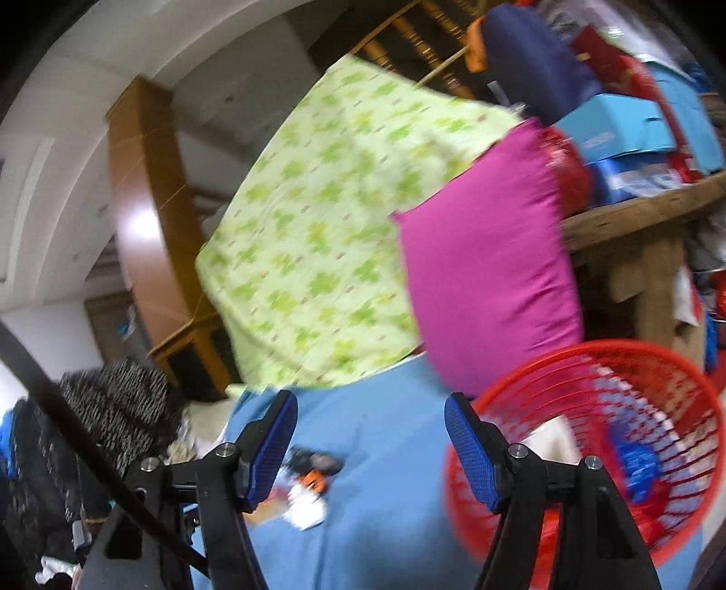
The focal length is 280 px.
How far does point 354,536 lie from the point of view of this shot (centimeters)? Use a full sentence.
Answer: Measured from the camera, point 354,536 is 27.6 centimeters away.
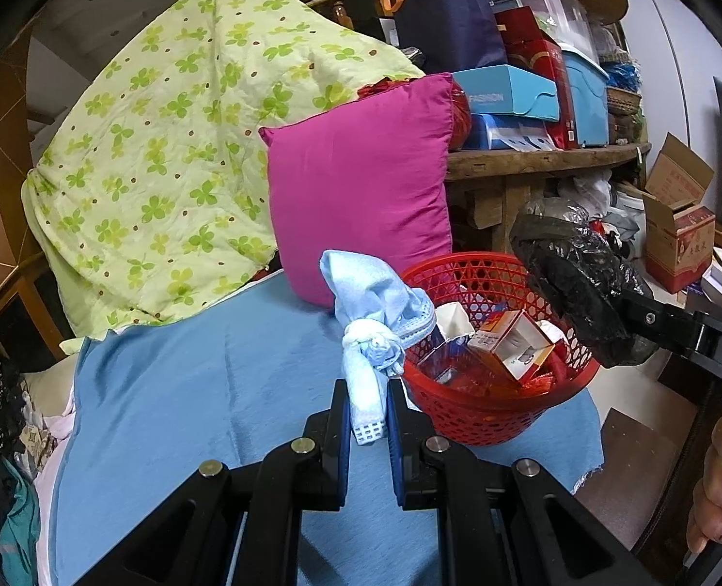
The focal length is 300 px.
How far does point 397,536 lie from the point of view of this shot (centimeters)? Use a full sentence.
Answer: Measured from the camera, point 397,536 is 21.3 centimeters away.
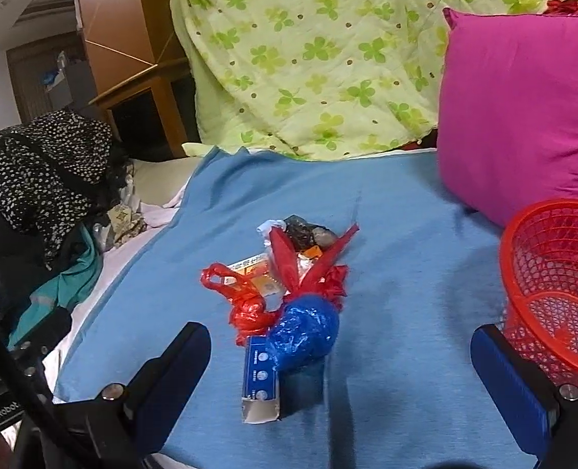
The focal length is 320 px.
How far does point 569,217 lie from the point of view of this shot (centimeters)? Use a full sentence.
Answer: Measured from the camera, point 569,217 is 26.5 centimeters away.
